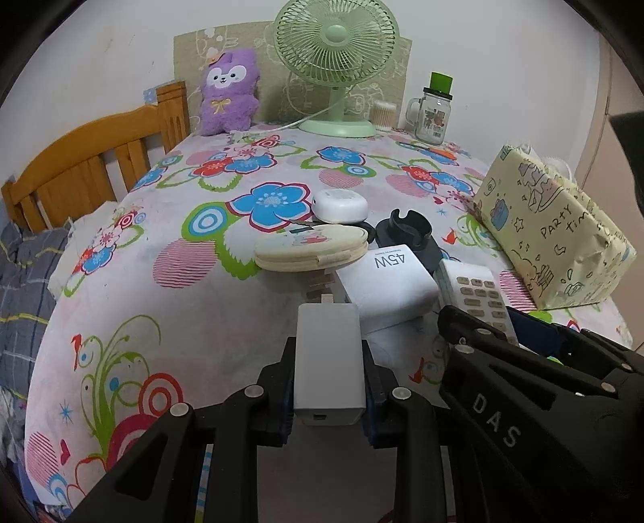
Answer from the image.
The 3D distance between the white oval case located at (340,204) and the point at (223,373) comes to 0.147 m.
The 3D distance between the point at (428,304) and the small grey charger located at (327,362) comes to 0.079 m.
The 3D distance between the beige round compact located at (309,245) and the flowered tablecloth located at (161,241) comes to 0.143 m.
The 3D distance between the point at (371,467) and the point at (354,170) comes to 0.315 m.
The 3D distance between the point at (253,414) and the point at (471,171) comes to 0.510 m.
